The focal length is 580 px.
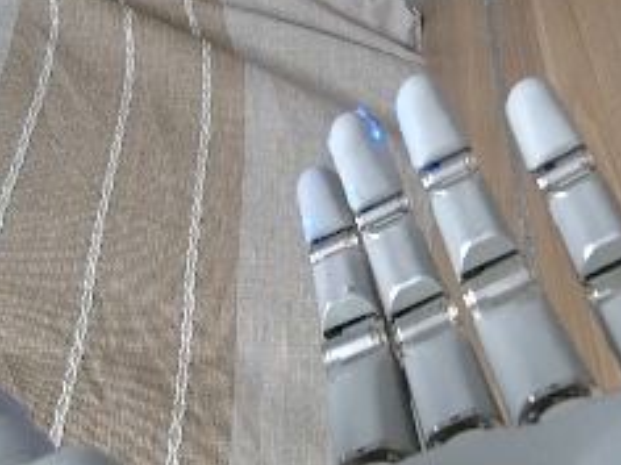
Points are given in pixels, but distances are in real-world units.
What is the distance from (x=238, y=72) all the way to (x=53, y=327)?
1.423 ft

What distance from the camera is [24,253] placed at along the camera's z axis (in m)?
0.710

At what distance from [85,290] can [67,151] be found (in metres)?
0.199

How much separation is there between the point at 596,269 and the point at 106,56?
90.5 cm

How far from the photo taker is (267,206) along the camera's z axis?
30.60 inches

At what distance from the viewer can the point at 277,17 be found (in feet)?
3.275

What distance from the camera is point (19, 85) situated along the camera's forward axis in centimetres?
86.1

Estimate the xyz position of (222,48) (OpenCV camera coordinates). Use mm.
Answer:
(-126, -255, 946)

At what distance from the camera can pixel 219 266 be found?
0.721m

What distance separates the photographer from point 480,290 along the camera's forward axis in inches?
4.32

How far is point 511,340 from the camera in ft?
0.325

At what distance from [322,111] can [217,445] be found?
47.7 cm

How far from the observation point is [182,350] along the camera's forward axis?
2.150 ft

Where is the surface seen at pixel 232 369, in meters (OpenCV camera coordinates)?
(-0.080, 0.139, 0.648)

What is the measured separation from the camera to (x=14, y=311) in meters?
0.668

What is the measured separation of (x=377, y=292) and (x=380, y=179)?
0.027m

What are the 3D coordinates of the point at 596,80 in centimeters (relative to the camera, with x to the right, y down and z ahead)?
(18.7, -9.1, 36.6)
